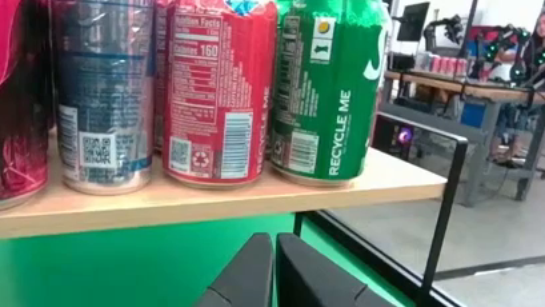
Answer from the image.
The camera is separated from the spot at pixel (69, 88) by 22.0 centimetres.
The spot at pixel (156, 182) is at a depth of 26.4 centimetres.
By my estimate, the spot at pixel (319, 54) is 25.5 centimetres from the camera.
